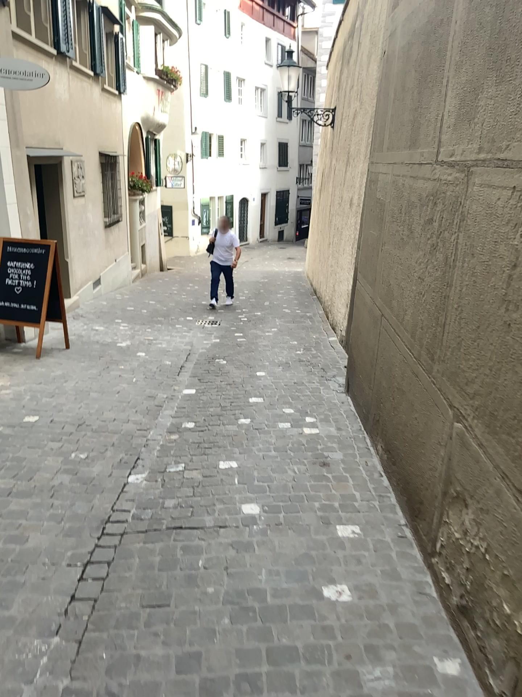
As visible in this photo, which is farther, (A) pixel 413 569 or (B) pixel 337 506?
(B) pixel 337 506

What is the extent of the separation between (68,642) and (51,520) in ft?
2.81

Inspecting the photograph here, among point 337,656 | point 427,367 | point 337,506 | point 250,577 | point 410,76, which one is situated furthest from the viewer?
point 410,76

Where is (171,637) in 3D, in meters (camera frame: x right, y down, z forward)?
(-0.31, 1.02, 2.00)

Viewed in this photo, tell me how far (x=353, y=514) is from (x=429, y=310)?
3.50ft

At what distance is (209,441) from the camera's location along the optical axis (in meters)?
3.77

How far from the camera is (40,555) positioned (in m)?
2.47

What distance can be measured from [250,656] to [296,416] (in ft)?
7.95

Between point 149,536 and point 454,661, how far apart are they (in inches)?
53.7

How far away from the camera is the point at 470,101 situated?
2.18 meters

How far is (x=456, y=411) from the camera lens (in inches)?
85.1

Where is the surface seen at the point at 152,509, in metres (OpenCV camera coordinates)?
(-0.53, 0.83, 2.88)

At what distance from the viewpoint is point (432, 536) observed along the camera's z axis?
2.36 m

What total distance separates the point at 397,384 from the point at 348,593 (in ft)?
4.15

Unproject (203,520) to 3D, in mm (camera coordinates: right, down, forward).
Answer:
(-269, 859, 2781)

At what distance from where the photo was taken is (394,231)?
3428 mm

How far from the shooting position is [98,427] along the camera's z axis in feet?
12.9

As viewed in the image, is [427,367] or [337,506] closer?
[427,367]

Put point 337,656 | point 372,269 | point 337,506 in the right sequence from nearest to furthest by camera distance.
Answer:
1. point 337,656
2. point 337,506
3. point 372,269

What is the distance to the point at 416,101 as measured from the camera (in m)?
3.12

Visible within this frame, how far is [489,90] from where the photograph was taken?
6.48 ft

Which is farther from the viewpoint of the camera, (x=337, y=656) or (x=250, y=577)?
(x=250, y=577)

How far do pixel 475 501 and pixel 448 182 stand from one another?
1.30 m
